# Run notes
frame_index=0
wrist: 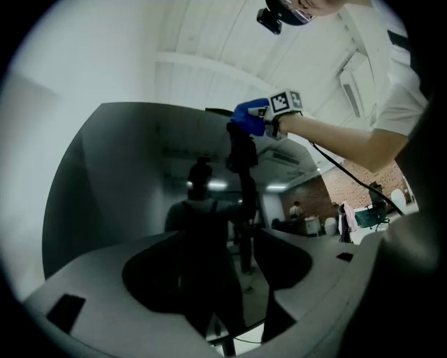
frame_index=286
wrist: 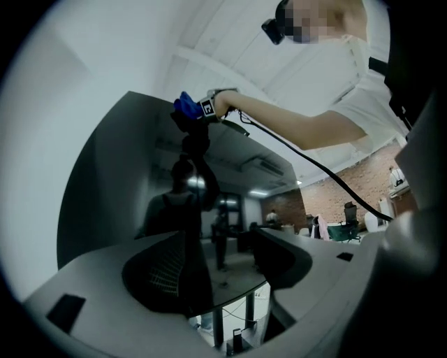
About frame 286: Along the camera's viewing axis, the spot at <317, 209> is 312 cm out.
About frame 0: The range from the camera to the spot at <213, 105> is 144 cm.
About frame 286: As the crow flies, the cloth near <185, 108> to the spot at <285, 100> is 190 cm.
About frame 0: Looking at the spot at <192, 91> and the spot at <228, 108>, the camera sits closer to the spot at <192, 91>.
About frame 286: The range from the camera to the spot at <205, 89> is 127 cm.
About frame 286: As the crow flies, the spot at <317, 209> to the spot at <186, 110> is 480 cm.
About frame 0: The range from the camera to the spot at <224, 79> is 109 cm.
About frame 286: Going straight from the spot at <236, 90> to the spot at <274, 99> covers 168 cm.
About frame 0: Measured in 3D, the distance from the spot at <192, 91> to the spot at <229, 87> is 52 cm.
